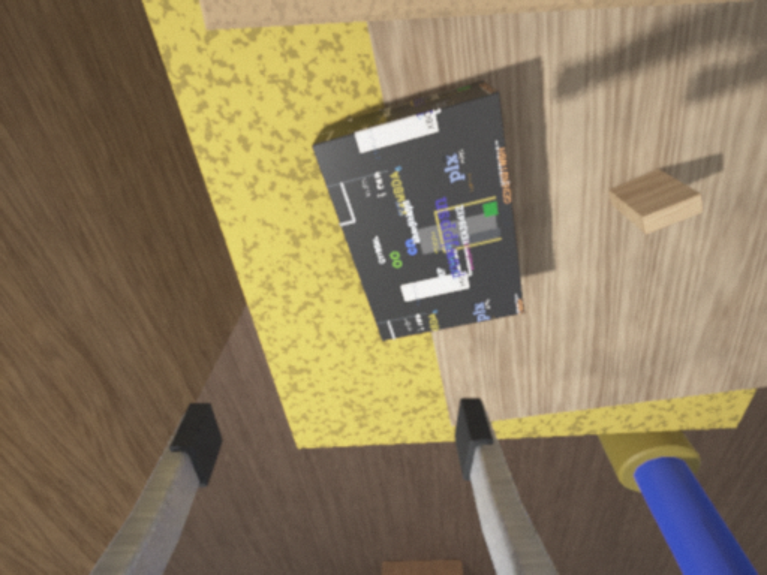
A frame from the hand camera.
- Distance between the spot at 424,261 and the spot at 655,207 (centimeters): 16
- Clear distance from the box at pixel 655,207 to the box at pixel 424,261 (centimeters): 8
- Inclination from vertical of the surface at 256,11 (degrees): 90
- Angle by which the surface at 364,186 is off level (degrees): 0
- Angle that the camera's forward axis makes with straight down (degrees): 33
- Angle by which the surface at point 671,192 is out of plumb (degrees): 0
